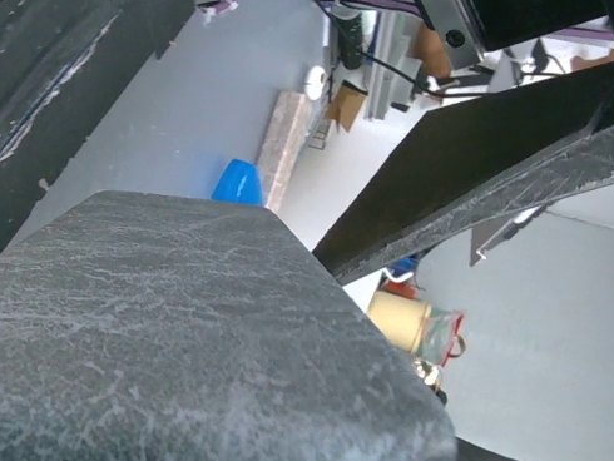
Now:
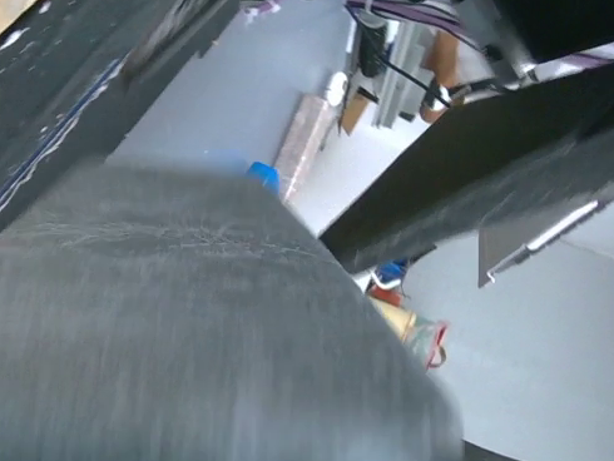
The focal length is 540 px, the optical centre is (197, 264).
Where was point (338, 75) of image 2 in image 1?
[316, 69]
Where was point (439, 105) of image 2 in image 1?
[429, 92]
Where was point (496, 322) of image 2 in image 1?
[514, 307]
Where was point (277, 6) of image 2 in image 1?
[235, 4]
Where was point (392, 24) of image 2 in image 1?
[368, 15]
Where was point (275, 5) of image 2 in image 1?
[232, 3]
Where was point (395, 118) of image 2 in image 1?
[387, 109]
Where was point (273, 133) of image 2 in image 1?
[252, 130]
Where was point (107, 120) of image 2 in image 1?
[63, 125]
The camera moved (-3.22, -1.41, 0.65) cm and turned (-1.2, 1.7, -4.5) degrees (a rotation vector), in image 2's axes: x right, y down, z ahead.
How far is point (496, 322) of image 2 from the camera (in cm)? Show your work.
In image 1: (514, 307)
Lens distortion: small
With the camera's turn undone = (514, 307) rotated by (1.2, -1.7, 4.5) degrees = (488, 319)
Parallax in x = 488 - 496 = -8 px, too small to triangulate
Depth: about 262.1 cm
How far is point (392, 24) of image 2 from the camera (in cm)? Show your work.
In image 1: (368, 15)
Lens distortion: small
With the camera's turn undone = (368, 15) rotated by (1.2, -1.7, 4.5) degrees = (371, 17)
Parallax in x = 371 - 392 = -21 px
Pixels from centre = 371 - 197 = 174 px
Depth = (focal length * move right - pixels from centre * move ahead) / parallax = (540 * (-3.22) - 174 * 0.65) / (-21) = (-1738.8 - 113.1) / (-21) = -1851.9 / (-21) = 88.2 cm
